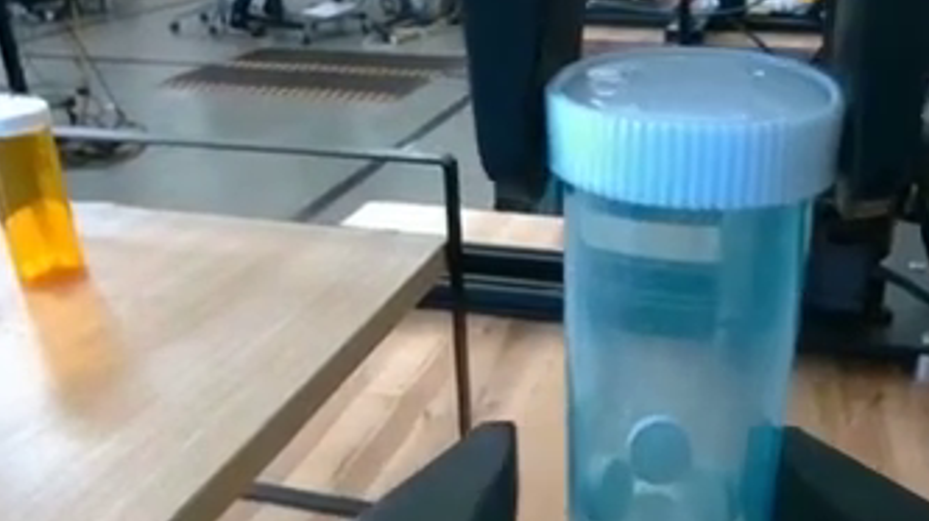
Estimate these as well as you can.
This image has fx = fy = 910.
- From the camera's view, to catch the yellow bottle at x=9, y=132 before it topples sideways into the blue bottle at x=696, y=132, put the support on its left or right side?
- Right.
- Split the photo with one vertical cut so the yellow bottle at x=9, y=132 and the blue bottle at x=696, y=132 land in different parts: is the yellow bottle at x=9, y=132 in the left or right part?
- Left.
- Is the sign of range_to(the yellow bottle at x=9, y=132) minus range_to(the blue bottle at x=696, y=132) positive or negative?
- Positive.
